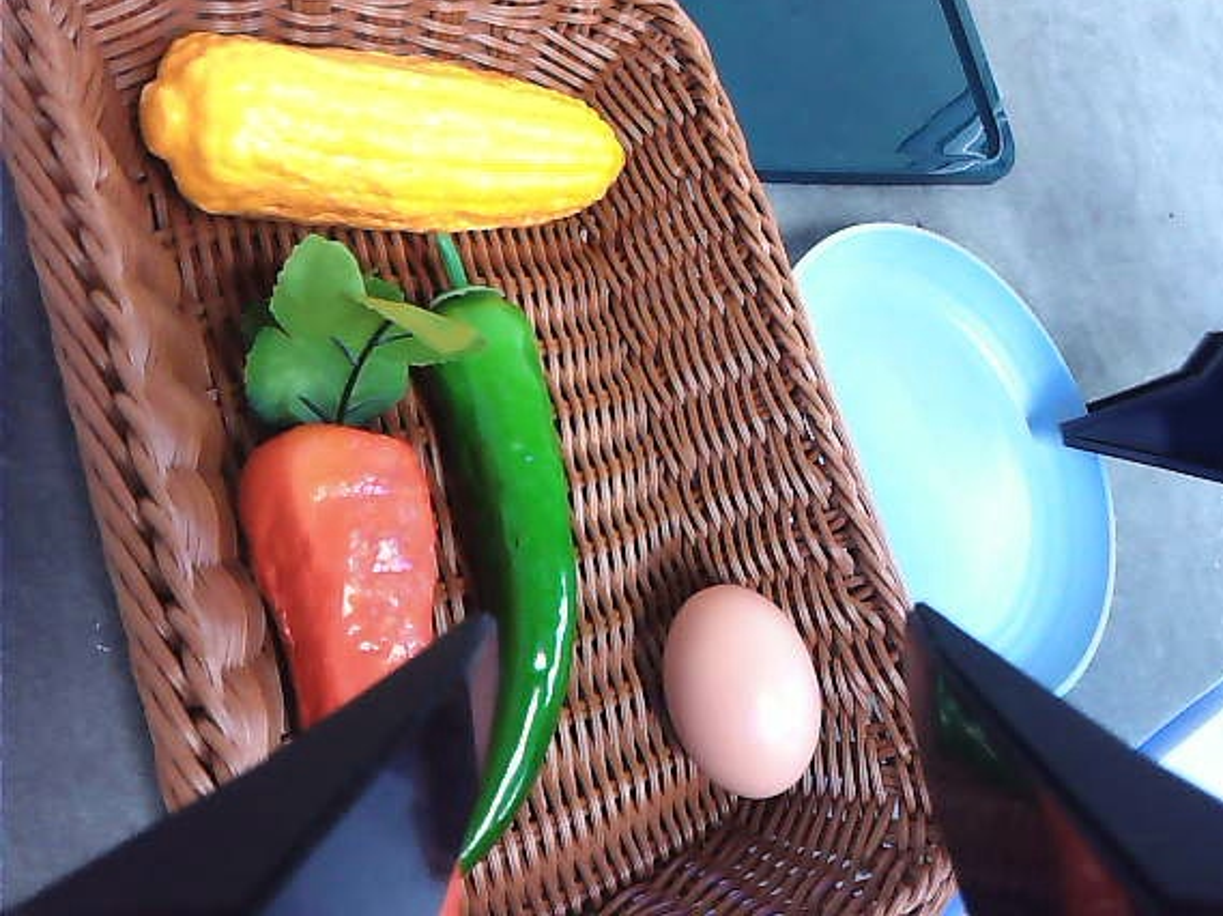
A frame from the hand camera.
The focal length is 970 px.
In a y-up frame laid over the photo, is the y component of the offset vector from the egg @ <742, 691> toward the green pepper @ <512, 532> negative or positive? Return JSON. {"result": "positive"}
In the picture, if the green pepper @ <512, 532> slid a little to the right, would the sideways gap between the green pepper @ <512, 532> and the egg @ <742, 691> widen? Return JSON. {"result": "no"}
